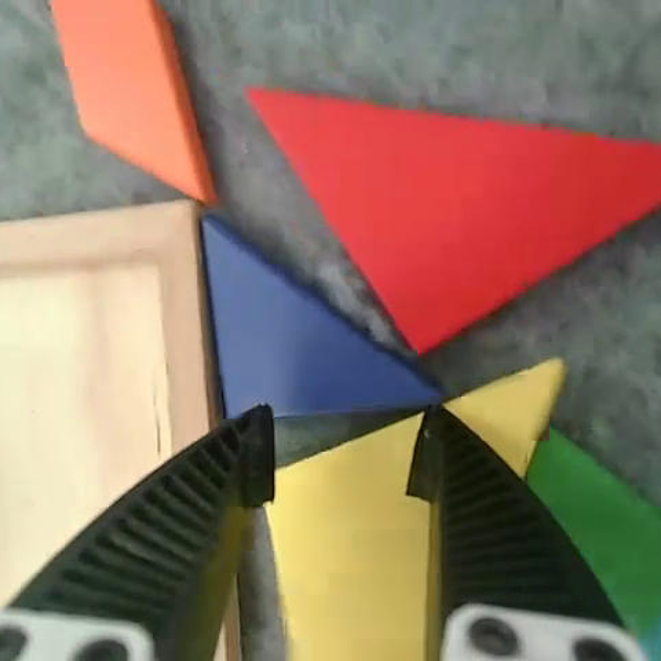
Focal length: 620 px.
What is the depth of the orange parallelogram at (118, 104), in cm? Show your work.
Real size ≈ 2.6 cm
Opposite edges: (78, 116), (184, 86)
Size in pixels = √((184 − 78)² + (116 − 86)²) = 110 px
Depth = focal length × real size / size in pixels = 620 × 2.6 / 110 = 14.7 cm
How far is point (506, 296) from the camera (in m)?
0.12
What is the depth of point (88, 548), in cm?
8.7
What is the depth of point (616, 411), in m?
0.13
